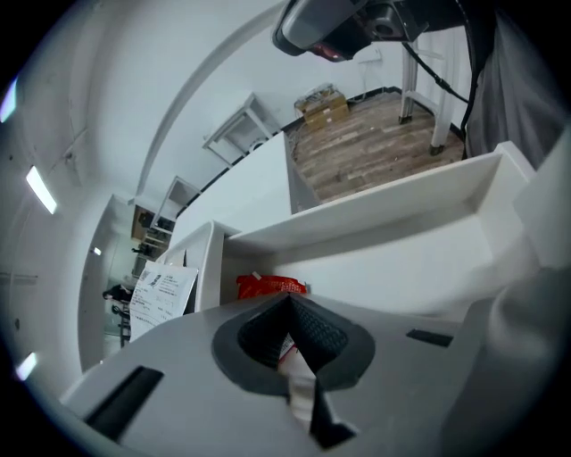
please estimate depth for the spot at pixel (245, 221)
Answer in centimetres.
20.1 cm from the camera.
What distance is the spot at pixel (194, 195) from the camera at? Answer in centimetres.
Depth: 291.2 cm.
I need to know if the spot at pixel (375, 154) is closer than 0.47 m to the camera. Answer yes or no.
no
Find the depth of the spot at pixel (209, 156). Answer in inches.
Close to 81.8 in.
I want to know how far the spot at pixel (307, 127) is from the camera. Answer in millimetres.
1595 mm from the camera.
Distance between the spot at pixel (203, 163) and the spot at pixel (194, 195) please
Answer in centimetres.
It's about 109.4 cm.
